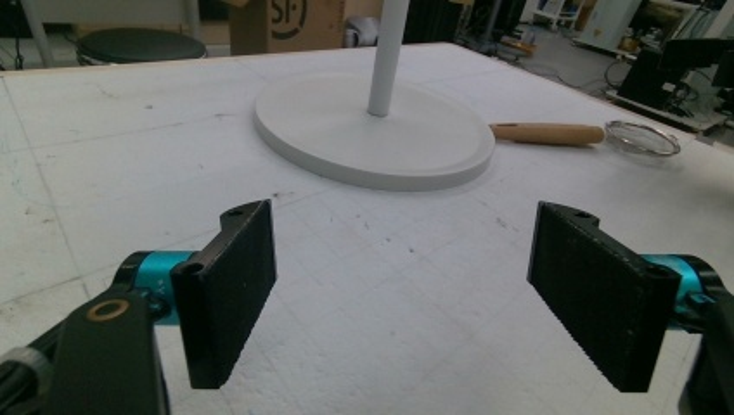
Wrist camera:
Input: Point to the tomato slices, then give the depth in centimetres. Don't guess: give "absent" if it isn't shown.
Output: absent
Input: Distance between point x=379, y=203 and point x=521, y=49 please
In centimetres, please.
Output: 364.6 centimeters
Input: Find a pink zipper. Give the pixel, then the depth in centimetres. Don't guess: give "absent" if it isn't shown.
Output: absent
